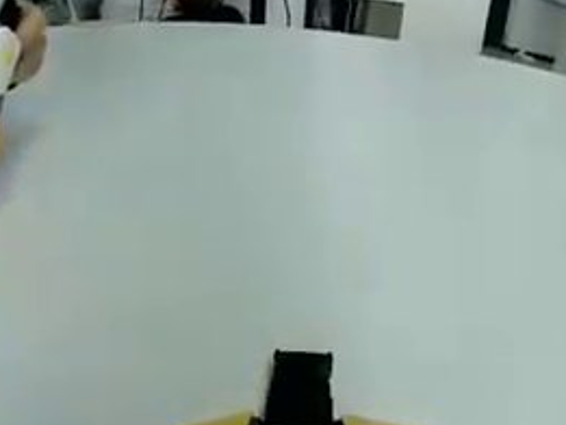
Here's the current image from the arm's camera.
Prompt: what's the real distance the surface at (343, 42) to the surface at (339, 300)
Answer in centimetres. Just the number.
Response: 44.3

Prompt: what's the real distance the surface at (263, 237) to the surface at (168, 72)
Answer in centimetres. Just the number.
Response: 26.0

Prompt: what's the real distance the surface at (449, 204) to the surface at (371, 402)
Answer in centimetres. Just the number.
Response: 14.6

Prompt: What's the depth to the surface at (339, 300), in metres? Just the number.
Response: 0.188

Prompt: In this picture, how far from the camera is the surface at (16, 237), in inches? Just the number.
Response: 8.0

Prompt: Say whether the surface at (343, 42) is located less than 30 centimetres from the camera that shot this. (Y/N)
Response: N

